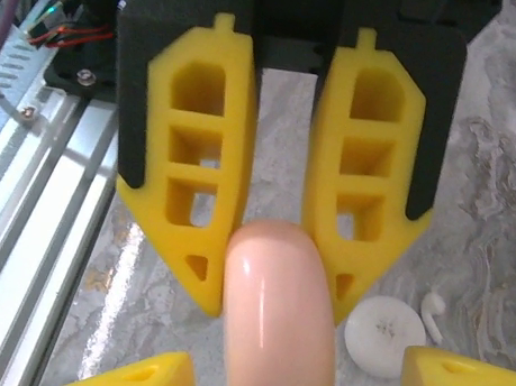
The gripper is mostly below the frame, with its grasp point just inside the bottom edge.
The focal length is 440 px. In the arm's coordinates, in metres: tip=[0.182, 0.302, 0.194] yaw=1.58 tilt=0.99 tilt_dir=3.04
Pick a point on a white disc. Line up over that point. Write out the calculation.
White disc: pixel (383, 324)
Going straight down, the gripper lands at: (298, 370)
Gap right in the picture: about 0.078 m
Gap up in the picture: about 0.055 m
Picture right, in the arm's axes = (cos(yaw), sin(yaw)) = (cos(1.58), sin(1.58)) = (-0.009, 1.000)
Picture up, in the arm's axes = (-sin(yaw), cos(yaw)) = (-1.000, -0.009)
Move = gap right * picture right + gap up * picture up = 0.078 * (-0.009, 1.000) + 0.055 * (-1.000, -0.009) = (-0.056, 0.078) m
Target = tip + move = (0.182, 0.302) + (-0.056, 0.078) = (0.126, 0.380) m
Length of the move = sqrt((-0.056)^2 + 0.078^2) = 0.096 m
Already lined up (within 0.02 m)? 0.096 >= 0.02, so no
